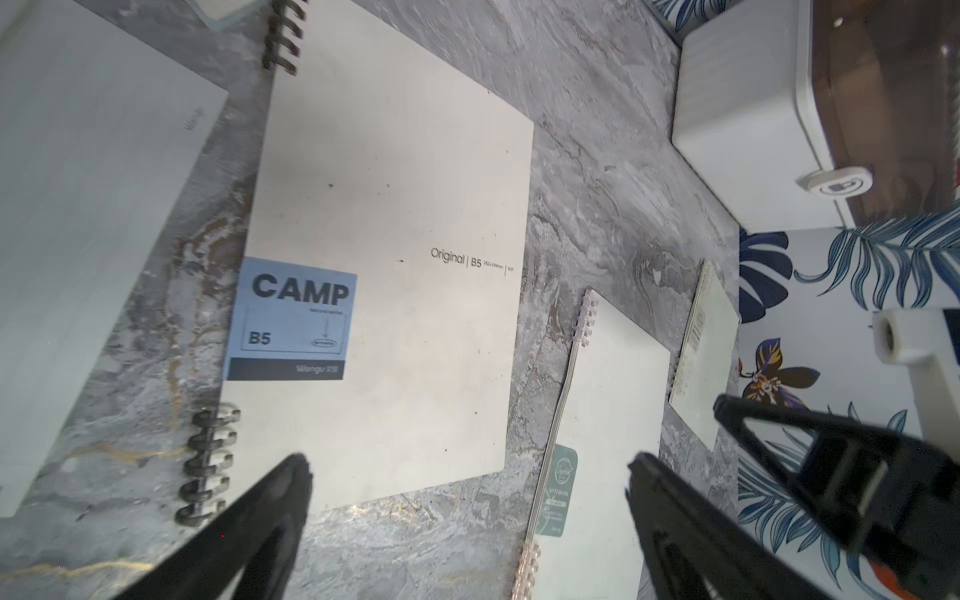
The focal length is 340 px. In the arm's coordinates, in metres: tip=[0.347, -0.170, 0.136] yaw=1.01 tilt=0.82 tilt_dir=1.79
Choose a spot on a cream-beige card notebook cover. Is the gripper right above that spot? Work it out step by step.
Cream-beige card notebook cover: pixel (368, 365)
Where the gripper would land: (345, 391)
Offset right in the picture ≈ 0.013 m
Offset up in the picture ≈ 0.012 m
Picture right, in the arm's axes = (cos(yaw), sin(yaw)) = (cos(1.01), sin(1.01)) = (0.532, 0.847)
Picture up, in the arm's axes = (-sin(yaw), cos(yaw)) = (-0.847, 0.532)
Move = offset right × picture right + offset up × picture up = 0.013 × (0.532, 0.847) + 0.012 × (-0.847, 0.532) = (-0.003, 0.017) m
Goal = tip + move = (0.347, -0.170) + (-0.003, 0.017) = (0.344, -0.153) m
Distance to move = √((-0.003)² + 0.017²) = 0.017 m
Lined up (within 0.02 m)? 0.017 < 0.02, so yes
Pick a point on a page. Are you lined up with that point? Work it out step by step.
Page: pixel (108, 117)
Where the gripper would land: (345, 391)
Offset right in the picture ≈ -0.100 m
Offset up in the picture ≈ 0.118 m
Picture right, in the arm's axes = (cos(yaw), sin(yaw)) = (cos(1.01), sin(1.01)) = (0.532, 0.847)
Picture up, in the arm's axes = (-sin(yaw), cos(yaw)) = (-0.847, 0.532)
Move = offset right × picture right + offset up × picture up = -0.100 × (0.532, 0.847) + 0.118 × (-0.847, 0.532) = (-0.153, -0.022) m
Goal = tip + move = (0.347, -0.170) + (-0.153, -0.022) = (0.194, -0.192) m
Distance to move = √((-0.153)² + (-0.022)²) = 0.155 m
Lined up (within 0.02 m)? 0.155 ≥ 0.02, so no
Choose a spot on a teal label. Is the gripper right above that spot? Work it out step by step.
Teal label: pixel (558, 488)
Where the gripper would land: (345, 391)
Offset right in the picture ≈ 0.186 m
Offset up in the picture ≈ -0.105 m
Picture right, in the arm's axes = (cos(yaw), sin(yaw)) = (cos(1.01), sin(1.01)) = (0.532, 0.847)
Picture up, in the arm's axes = (-sin(yaw), cos(yaw)) = (-0.847, 0.532)
Move = offset right × picture right + offset up × picture up = 0.186 × (0.532, 0.847) + (-0.105) × (-0.847, 0.532) = (0.188, 0.102) m
Goal = tip + move = (0.347, -0.170) + (0.188, 0.102) = (0.535, -0.068) m
Distance to move = √(0.188² + 0.102²) = 0.214 m
Lined up (within 0.02 m)? 0.214 ≥ 0.02, so no
